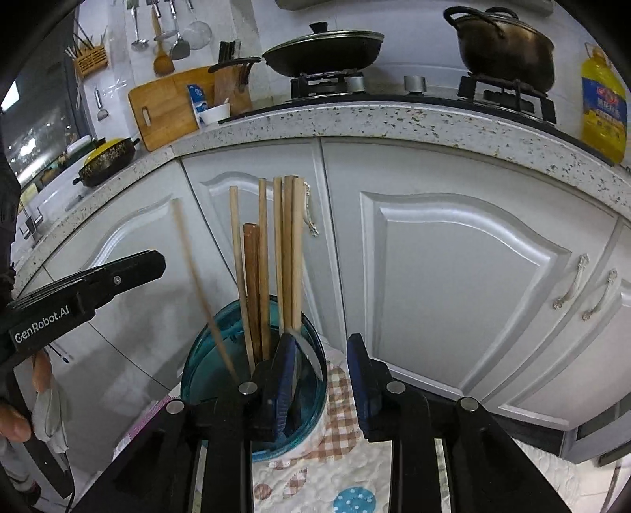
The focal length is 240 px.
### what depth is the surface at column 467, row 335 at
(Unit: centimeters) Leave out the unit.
39.7

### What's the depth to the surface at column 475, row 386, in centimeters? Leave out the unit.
48.2

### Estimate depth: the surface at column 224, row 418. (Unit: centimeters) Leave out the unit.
6.0

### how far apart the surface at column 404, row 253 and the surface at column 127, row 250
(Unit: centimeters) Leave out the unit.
63.6

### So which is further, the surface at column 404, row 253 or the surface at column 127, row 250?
surface at column 127, row 250

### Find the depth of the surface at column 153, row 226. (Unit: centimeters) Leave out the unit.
52.8

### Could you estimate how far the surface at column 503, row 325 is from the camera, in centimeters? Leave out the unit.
32.8

